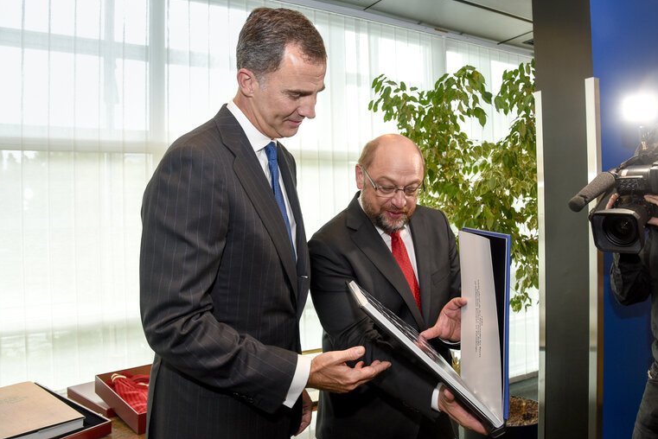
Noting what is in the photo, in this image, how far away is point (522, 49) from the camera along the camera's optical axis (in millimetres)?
5313

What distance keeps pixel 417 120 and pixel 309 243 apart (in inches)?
55.1

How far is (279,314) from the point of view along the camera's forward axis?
3.81 feet

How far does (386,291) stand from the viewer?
155cm

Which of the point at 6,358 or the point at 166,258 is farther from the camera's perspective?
the point at 6,358

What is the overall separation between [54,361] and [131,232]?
912mm

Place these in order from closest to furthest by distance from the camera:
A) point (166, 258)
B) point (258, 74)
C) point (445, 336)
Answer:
point (166, 258) < point (258, 74) < point (445, 336)

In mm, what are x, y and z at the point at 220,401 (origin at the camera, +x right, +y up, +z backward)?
(-243, -405, -1096)

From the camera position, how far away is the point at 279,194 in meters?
1.25

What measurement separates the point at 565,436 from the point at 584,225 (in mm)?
885

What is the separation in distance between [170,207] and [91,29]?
2702mm

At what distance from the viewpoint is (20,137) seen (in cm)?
294

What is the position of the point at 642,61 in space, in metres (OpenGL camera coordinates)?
(1.12, 0.56, -1.76)

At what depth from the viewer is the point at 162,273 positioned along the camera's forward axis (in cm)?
95

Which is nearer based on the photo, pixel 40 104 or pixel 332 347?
pixel 332 347

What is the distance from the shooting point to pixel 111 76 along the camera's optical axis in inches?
125

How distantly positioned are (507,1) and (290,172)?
3.36 meters

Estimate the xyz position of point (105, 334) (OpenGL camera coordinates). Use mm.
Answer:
(-1457, -748, -3215)

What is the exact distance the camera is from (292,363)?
1.04 m

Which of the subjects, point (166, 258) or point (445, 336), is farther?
point (445, 336)

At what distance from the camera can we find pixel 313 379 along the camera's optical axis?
1.07 metres

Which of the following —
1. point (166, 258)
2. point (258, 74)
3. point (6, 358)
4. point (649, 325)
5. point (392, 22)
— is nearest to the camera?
point (166, 258)

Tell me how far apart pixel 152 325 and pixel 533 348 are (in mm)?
4851
